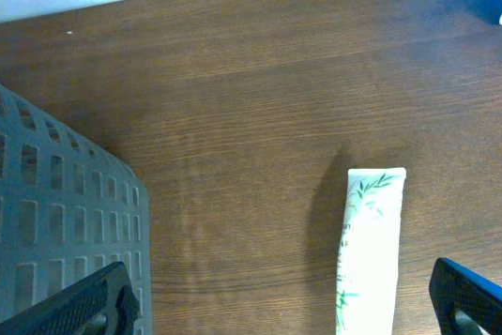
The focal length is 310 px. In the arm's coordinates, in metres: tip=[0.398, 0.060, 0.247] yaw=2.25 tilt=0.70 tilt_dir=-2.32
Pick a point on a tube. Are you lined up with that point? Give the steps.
Tube: pixel (368, 254)
Spot straight below the gripper: (308, 253)
Offset right in the image ≈ 0.060 m
Offset up in the image ≈ 0.001 m
Image right, in the arm's axes = (cos(yaw), sin(yaw)) = (cos(2.25), sin(2.25)) = (-0.628, 0.778)
Image up, in the arm's axes = (-sin(yaw), cos(yaw)) = (-0.778, -0.628)
Move = offset right × image right + offset up × image up = 0.060 × (-0.628, 0.778) + 0.001 × (-0.778, -0.628) = (-0.038, 0.046) m
New position = tip + move = (0.398, 0.060) + (-0.038, 0.046) = (0.360, 0.106) m
Distance to move = √((-0.038)² + 0.046²) = 0.060 m
Lined up (within 0.02 m)? 0.060 ≥ 0.02, so no
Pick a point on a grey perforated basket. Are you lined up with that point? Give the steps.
Grey perforated basket: pixel (66, 224)
Spot straight below the gripper: (308, 253)
Offset right in the image ≈ -0.164 m
Offset up in the image ≈ 0.021 m
Image right, in the arm's axes = (cos(yaw), sin(yaw)) = (cos(2.25), sin(2.25)) = (-0.628, 0.778)
Image up, in the arm's axes = (-sin(yaw), cos(yaw)) = (-0.778, -0.628)
Move = offset right × image right + offset up × image up = -0.164 × (-0.628, 0.778) + 0.021 × (-0.778, -0.628) = (0.087, -0.141) m
New position = tip + move = (0.398, 0.060) + (0.087, -0.141) = (0.485, -0.081) m
Distance to move = √(0.087² + (-0.141)²) = 0.166 m
Lined up (within 0.02 m)? 0.166 ≥ 0.02, so no
